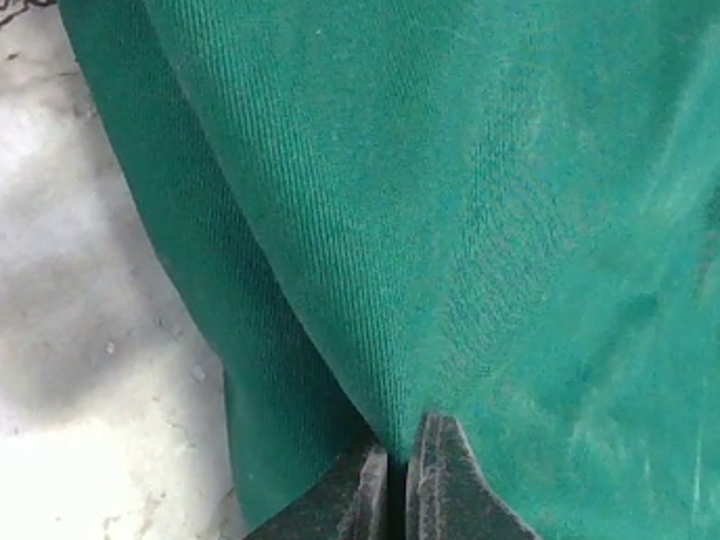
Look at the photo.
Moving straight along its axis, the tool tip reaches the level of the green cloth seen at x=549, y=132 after 3 inches.
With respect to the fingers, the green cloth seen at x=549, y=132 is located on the right.
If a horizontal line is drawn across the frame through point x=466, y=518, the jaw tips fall above it.
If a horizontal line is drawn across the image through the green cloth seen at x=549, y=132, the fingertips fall below it.
